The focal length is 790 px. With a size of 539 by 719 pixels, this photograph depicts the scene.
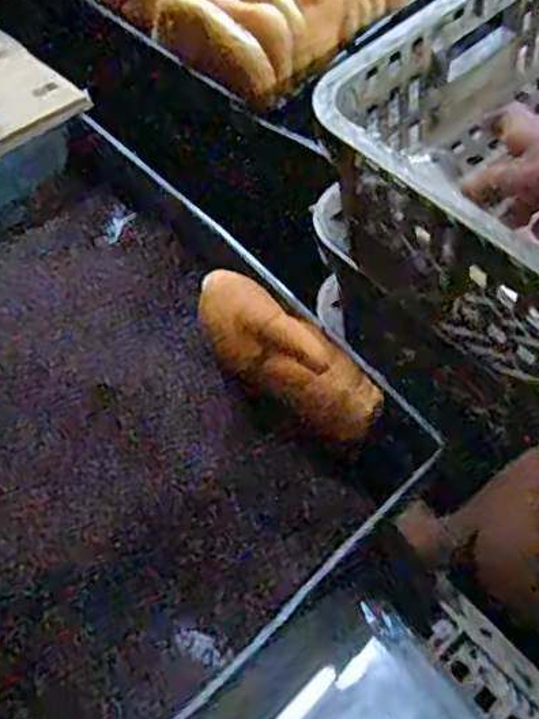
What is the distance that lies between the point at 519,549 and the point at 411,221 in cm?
23.3

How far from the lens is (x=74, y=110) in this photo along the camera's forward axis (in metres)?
0.710

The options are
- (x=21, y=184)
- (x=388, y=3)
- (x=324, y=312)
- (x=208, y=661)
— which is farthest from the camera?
(x=388, y=3)

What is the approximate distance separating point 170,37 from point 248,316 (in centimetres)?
43.8

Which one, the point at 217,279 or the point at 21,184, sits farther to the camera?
the point at 21,184

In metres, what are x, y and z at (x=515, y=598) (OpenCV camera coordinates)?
(0.162, 0.155, 0.545)

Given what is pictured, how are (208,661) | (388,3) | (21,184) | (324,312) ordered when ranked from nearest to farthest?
(208,661)
(21,184)
(324,312)
(388,3)

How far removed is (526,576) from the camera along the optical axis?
54.7 centimetres

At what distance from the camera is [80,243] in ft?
2.192

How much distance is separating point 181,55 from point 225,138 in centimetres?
16.5

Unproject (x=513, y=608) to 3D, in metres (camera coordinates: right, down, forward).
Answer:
(0.160, 0.160, 0.543)

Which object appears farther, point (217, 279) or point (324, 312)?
point (324, 312)

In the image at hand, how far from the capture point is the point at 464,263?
0.533 meters

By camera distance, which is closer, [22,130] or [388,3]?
[22,130]

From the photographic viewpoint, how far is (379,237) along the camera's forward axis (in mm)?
589

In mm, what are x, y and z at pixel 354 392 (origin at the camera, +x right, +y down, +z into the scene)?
(56, 20, 526)

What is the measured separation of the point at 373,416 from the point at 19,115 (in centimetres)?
42.1

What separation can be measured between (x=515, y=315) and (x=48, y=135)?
1.429 ft

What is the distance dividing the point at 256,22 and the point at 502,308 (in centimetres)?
43.3

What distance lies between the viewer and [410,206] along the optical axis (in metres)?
0.537

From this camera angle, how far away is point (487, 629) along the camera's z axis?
1.764ft

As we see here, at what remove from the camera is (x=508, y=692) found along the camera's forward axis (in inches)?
20.50

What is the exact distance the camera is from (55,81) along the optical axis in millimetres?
712
